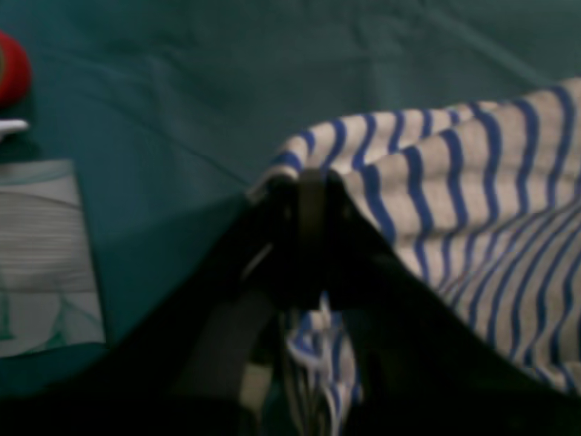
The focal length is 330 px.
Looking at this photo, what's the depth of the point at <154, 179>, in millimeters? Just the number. 217
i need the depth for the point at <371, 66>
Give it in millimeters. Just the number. 213
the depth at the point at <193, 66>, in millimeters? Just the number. 209
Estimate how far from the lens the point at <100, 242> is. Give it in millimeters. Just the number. 220
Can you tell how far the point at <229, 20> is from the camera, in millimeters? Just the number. 206
